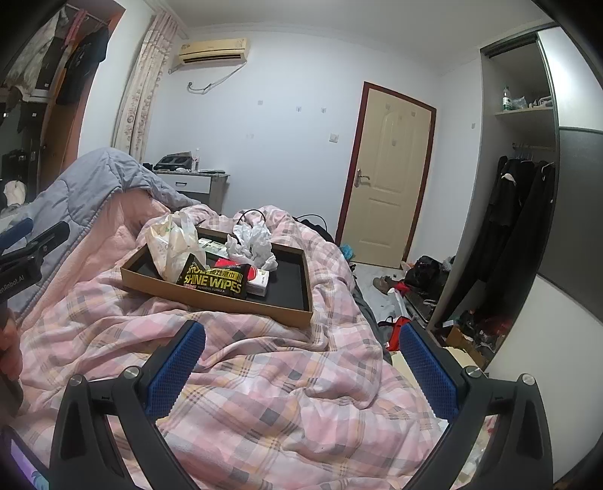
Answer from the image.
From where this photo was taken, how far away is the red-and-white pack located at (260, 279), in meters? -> 0.378 meters.
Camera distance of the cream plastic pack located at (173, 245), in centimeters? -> Depth: 33.8 centimeters.
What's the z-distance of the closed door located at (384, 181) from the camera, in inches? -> About 85.7 inches.
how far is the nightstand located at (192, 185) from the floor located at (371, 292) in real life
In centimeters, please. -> Estimated: 174.2 centimeters.
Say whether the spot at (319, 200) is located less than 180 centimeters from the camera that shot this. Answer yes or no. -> No.
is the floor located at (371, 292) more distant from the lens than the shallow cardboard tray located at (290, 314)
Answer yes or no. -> Yes.
